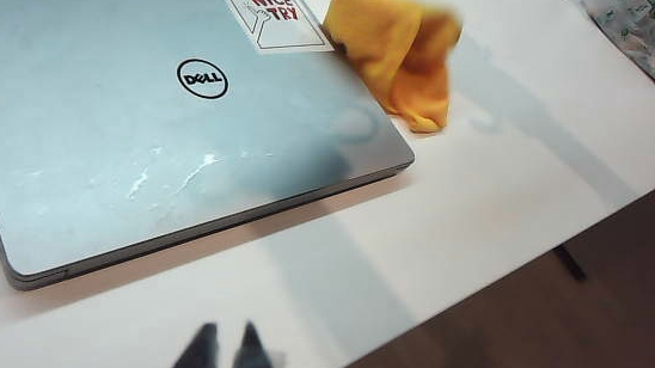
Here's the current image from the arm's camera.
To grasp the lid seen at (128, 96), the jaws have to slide left.
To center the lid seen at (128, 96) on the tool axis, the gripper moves 99 mm to the left and 81 mm down.
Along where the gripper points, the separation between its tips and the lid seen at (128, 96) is 270 mm.
